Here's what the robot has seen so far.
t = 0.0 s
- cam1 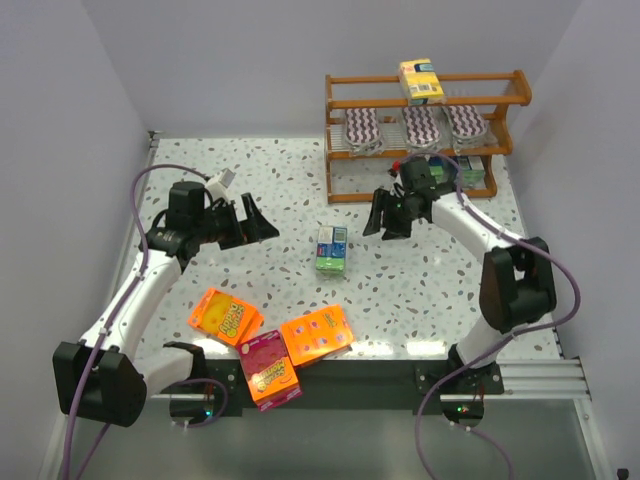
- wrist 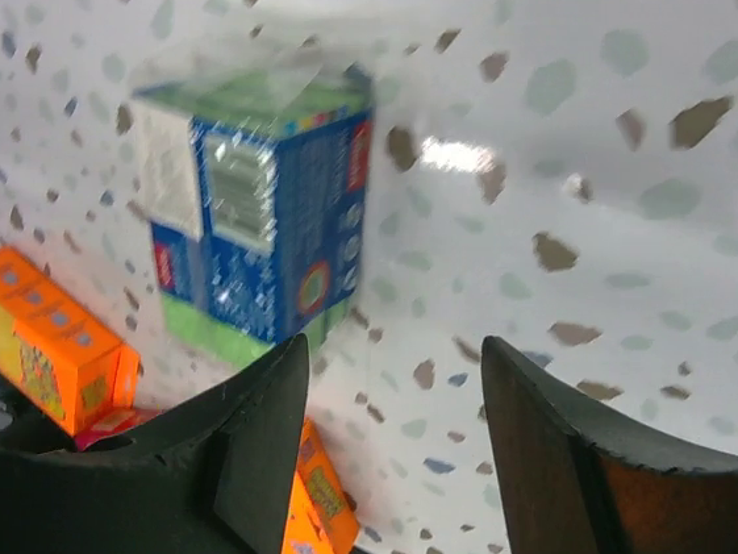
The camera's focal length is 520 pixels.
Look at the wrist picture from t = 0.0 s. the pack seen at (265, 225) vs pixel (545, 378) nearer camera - pixel (545, 378)
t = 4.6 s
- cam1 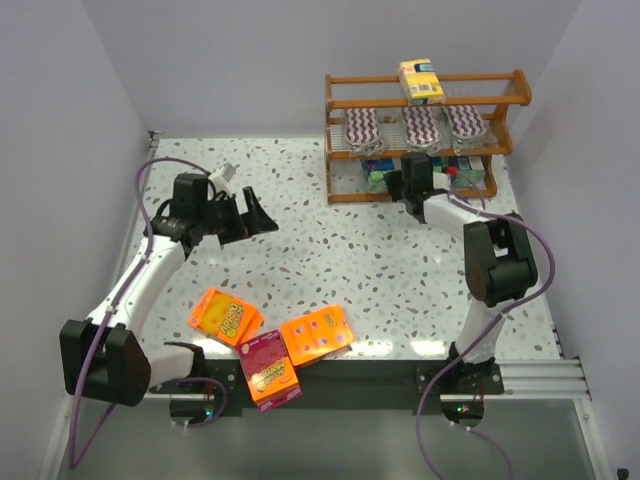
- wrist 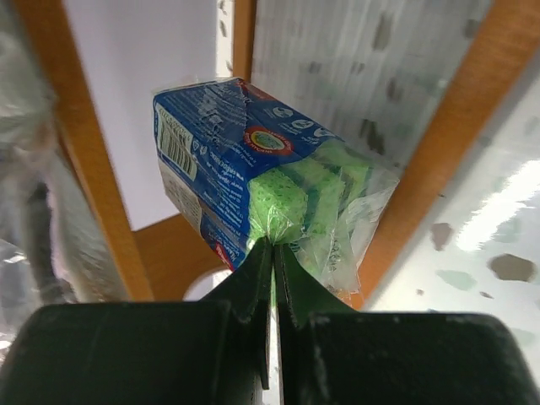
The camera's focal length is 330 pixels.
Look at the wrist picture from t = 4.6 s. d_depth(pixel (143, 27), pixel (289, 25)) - 9 centimetres
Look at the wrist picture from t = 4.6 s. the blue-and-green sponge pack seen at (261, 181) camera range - 13 centimetres
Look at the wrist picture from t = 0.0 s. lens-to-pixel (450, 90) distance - 20 centimetres
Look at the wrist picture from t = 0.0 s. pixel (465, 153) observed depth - 21 centimetres
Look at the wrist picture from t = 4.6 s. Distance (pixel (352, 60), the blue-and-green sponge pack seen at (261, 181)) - 11 centimetres
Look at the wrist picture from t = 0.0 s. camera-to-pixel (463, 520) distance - 31 centimetres
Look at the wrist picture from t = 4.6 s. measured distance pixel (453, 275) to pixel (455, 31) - 13 centimetres
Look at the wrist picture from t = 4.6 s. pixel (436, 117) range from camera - 14 centimetres
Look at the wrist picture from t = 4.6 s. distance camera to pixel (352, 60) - 19 centimetres
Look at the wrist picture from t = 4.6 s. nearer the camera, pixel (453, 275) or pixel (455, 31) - pixel (455, 31)
